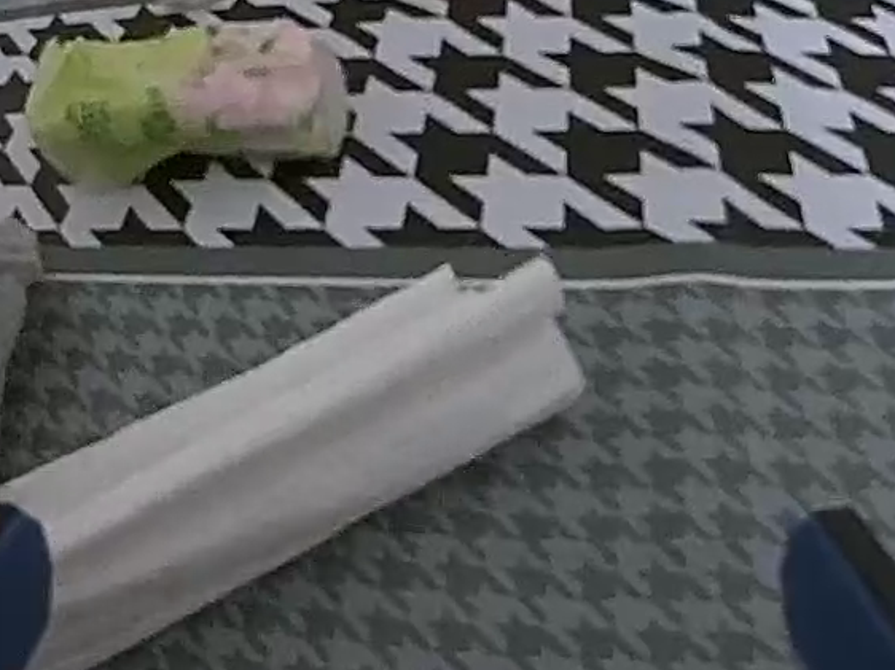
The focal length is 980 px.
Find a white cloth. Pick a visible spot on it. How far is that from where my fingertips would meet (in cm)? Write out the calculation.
Where the fingertips would meet: pixel (422, 513), depth ≈ 12.9 cm
White cloth: pixel (195, 500), depth ≈ 15.1 cm
Ahead = object depth - fingertip depth = 15.1 - 12.9 = 2.2 cm
Right of the fingertips ≈ -3.6 cm
Down from the fingertips ≈ 0.5 cm
Total distance = √(ahead² + right² + down²) = √(2.2² + (-3.6)² + 0.5²) = 4.2 cm
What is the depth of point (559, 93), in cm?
24.5
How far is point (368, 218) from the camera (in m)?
0.222
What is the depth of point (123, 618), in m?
0.150
